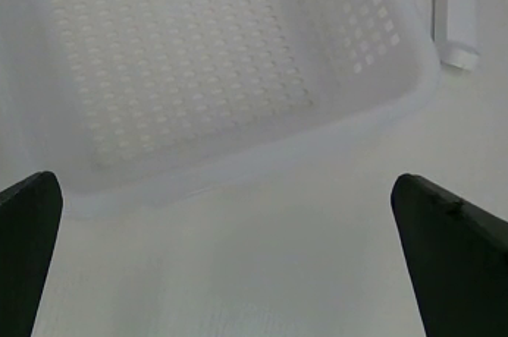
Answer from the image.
Prompt: How far off are the gripper fingertips from the white basket at pixel (x=193, y=12)?
[A] 12.6 in
[B] 49.7 in
[C] 98.9 in
[D] 25.0 in
Response: A

